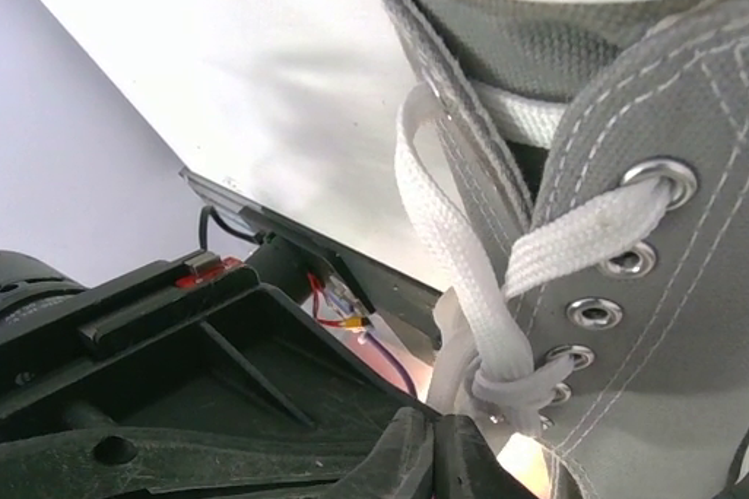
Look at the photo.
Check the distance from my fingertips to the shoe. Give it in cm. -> about 9.2 cm
